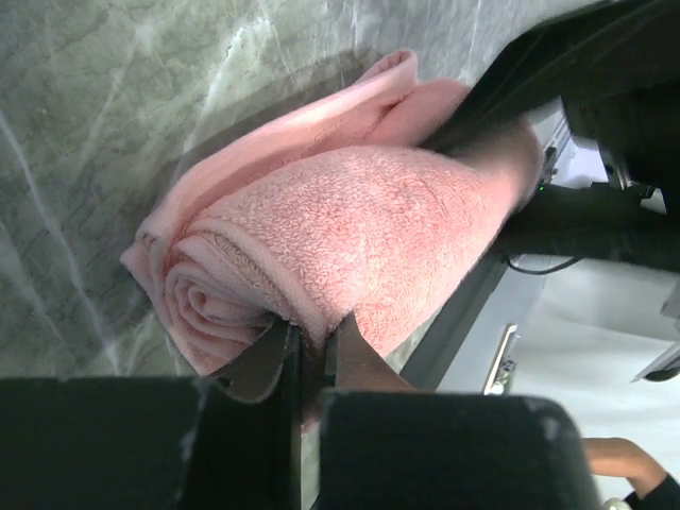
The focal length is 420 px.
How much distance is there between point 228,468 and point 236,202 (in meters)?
0.092

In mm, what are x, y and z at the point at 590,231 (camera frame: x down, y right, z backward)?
(-11, 106, -174)

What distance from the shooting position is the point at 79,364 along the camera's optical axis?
13.3 cm

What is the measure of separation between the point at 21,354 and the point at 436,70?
257 millimetres

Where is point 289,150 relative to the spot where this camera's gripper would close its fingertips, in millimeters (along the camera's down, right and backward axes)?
(-59, -13, -12)

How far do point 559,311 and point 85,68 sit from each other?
1337 millimetres

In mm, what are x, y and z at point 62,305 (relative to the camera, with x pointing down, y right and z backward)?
(14, -82, -123)

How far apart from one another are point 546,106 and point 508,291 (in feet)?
1.906

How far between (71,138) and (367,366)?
3.89 inches

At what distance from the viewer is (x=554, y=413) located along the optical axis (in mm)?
33

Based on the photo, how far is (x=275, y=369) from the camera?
8.3cm

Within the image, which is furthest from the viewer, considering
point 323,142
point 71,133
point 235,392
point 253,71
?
point 323,142

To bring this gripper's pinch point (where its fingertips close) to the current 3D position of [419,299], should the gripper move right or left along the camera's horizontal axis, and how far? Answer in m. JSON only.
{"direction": "right", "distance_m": 0.033}

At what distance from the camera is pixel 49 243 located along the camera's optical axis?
0.377 ft

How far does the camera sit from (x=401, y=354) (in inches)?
14.54

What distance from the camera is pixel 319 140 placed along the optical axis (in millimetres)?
171

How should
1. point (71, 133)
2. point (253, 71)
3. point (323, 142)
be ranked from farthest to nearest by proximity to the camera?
1. point (323, 142)
2. point (253, 71)
3. point (71, 133)

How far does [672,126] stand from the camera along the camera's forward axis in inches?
5.83

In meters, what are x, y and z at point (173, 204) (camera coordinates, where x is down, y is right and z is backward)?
(-0.016, -0.051, -0.128)

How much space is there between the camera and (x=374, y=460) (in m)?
0.030

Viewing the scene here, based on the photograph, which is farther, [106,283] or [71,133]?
[106,283]

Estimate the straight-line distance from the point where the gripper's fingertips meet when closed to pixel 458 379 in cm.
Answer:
49.0

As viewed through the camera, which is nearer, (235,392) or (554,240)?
(235,392)

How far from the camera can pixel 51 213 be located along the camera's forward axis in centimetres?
11.3

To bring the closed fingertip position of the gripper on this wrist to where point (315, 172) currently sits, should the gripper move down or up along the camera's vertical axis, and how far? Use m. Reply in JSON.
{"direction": "up", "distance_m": 0.045}

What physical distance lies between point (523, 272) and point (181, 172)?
70.2 cm

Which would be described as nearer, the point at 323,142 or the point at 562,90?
the point at 562,90
